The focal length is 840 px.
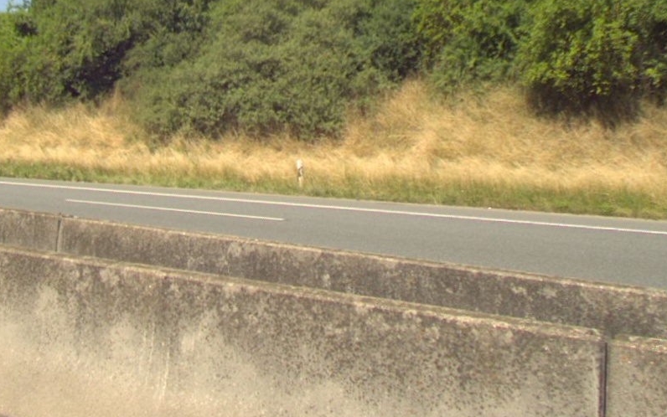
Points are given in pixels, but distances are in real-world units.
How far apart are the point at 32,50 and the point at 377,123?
20354 mm

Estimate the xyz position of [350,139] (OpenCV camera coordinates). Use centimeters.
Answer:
(52, -226, 2865)

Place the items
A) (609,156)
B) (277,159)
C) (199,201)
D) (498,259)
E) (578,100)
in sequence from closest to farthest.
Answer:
(498,259) → (199,201) → (609,156) → (578,100) → (277,159)

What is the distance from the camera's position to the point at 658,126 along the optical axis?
81.3 ft

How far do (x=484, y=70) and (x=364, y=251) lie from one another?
18.3m

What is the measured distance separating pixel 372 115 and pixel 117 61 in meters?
14.9

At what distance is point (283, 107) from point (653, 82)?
11316mm

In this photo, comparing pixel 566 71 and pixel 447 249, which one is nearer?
pixel 447 249

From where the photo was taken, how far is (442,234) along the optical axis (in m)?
14.4

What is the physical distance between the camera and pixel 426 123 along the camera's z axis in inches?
1108

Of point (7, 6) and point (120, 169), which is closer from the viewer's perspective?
point (120, 169)

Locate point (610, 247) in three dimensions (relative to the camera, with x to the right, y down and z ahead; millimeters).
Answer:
(3879, 494, 13255)

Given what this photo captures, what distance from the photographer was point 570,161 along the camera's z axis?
24575 millimetres

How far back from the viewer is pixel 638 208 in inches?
774

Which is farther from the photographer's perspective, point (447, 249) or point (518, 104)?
point (518, 104)

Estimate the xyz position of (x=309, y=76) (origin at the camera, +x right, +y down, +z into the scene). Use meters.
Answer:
(-0.85, -4.51, 29.63)

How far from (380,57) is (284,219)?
600 inches

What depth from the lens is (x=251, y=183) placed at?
24.7 meters

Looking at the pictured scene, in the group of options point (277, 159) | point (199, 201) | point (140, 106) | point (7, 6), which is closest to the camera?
point (199, 201)

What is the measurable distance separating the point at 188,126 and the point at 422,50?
8.99m

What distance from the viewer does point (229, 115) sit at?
103ft

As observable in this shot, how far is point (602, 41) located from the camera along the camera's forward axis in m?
24.4

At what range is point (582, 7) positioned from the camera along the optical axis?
81.4 feet
